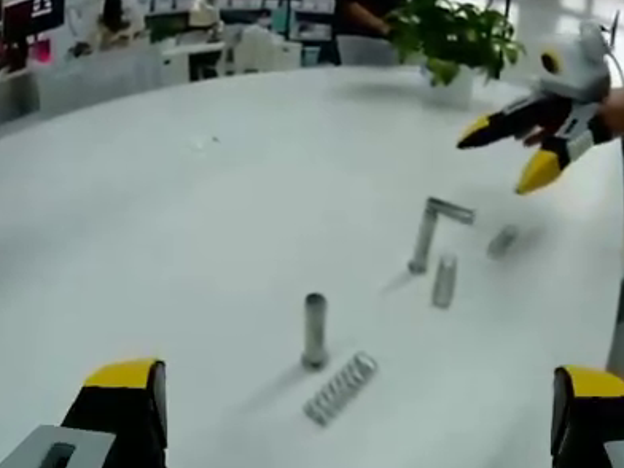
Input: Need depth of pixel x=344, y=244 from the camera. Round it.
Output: ~0.31 m
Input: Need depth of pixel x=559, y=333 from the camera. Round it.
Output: ~0.21 m
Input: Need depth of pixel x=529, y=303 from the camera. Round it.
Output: ~0.24 m
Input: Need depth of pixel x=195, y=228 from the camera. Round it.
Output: ~0.33 m
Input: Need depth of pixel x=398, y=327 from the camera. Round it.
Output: ~0.23 m
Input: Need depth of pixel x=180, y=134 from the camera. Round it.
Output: ~0.56 m
